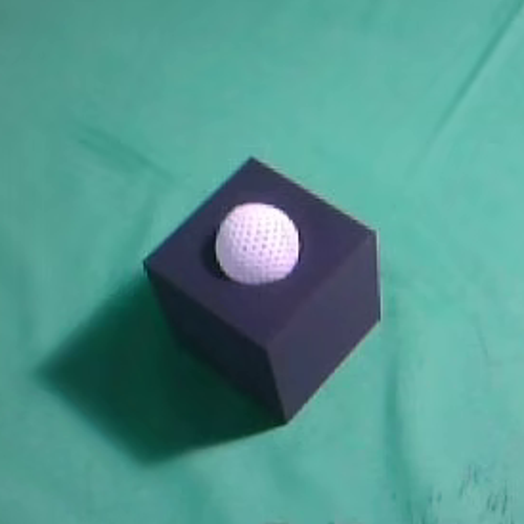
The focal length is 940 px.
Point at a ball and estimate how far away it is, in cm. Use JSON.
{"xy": [261, 243], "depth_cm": 43.8}
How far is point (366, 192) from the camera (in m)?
0.570
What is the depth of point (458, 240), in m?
0.545
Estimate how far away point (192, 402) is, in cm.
50.5
